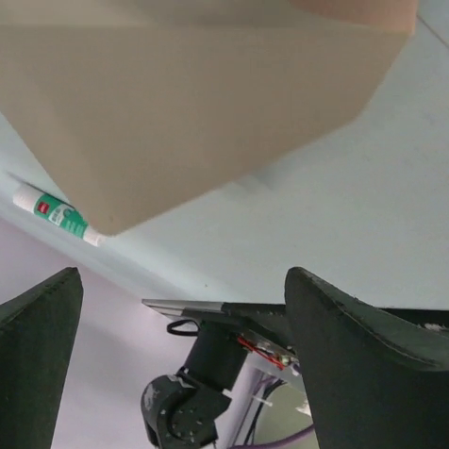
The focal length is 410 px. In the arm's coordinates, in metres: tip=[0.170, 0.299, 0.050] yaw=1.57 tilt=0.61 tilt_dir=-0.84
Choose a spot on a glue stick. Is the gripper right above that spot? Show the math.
Glue stick: pixel (32, 200)
Where the gripper would land: (231, 182)
Offset right in the image ≈ -0.153 m
Offset up in the image ≈ -0.164 m
Image right, in the arm's axes = (cos(yaw), sin(yaw)) = (cos(1.57), sin(1.57)) = (0.001, 1.000)
Image up, in the arm's axes = (-sin(yaw), cos(yaw)) = (-1.000, 0.001)
Move = offset right * image right + offset up * image up = -0.153 * (0.001, 1.000) + (-0.164) * (-1.000, 0.001) = (0.164, -0.153) m
New position = tip + move = (0.170, 0.299) + (0.164, -0.153) = (0.334, 0.146) m
Length of the move = sqrt(0.164^2 + (-0.153)^2) = 0.224 m
Lined up (within 0.02 m)? 0.224 >= 0.02, so no
